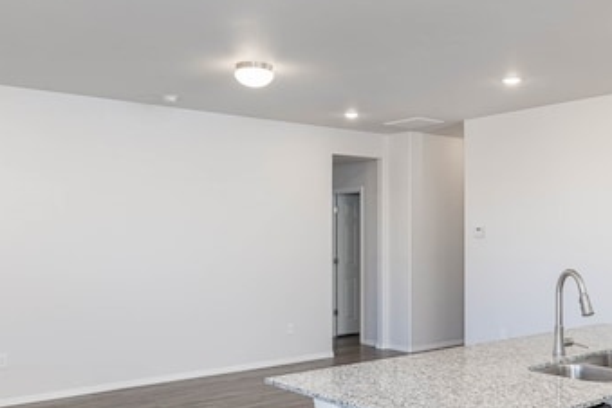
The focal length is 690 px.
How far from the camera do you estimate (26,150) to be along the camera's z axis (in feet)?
20.0

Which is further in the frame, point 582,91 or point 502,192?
point 502,192

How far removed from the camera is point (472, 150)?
714 centimetres

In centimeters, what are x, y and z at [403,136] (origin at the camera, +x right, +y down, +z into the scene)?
(117, -80, 830)

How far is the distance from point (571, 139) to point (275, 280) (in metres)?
3.33

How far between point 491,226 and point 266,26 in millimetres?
3680

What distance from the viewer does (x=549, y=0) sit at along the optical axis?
366 centimetres

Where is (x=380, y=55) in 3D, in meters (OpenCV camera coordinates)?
(0.51, -1.00, 4.80)

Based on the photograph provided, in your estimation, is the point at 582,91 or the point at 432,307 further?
the point at 432,307

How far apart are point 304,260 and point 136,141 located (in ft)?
7.23

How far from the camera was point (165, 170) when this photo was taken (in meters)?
6.80

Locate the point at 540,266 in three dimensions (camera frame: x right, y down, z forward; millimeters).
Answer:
(2256, 594, 6451)

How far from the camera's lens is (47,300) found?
20.0ft

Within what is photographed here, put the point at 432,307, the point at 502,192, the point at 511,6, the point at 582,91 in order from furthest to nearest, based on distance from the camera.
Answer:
the point at 432,307 → the point at 502,192 → the point at 582,91 → the point at 511,6

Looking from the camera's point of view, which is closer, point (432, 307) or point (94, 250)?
point (94, 250)

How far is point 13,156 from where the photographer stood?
603 cm

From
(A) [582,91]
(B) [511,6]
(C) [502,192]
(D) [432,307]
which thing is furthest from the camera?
(D) [432,307]

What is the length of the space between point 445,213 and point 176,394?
13.4 feet

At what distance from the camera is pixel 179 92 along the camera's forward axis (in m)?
6.16

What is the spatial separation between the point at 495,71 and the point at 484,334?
2948mm

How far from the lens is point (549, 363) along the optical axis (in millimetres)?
2786

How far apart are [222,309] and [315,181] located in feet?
5.86

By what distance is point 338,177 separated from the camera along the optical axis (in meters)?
9.54
